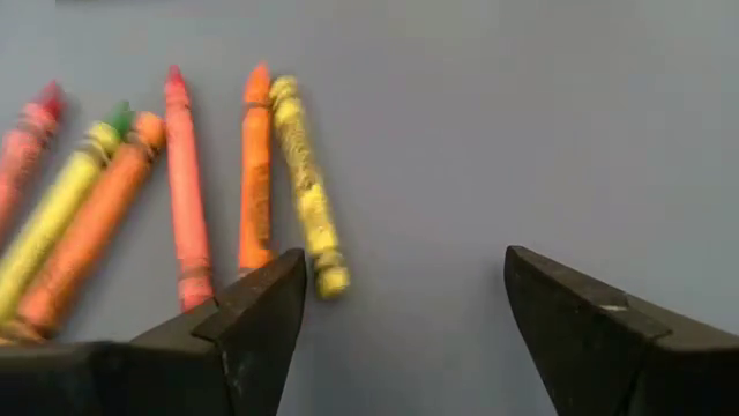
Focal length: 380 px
Tell me the distance from the viewpoint to the surface at <51, 295>.
A. 2 centimetres
B. 10 centimetres
C. 1 centimetre
D. 5 centimetres
B. 10 centimetres
Where along the depth axis is the surface at <591, 273>, counting from the camera?
A. 6 centimetres
B. 11 centimetres
B. 11 centimetres
What's the 3D distance the surface at <170, 302> to the surface at <256, 132>?
A. 17 centimetres
B. 6 centimetres
C. 3 centimetres
D. 10 centimetres
B. 6 centimetres
What's the distance to the surface at <259, 227> from the camera position?
A. 21 centimetres
B. 39 centimetres
C. 11 centimetres
C. 11 centimetres
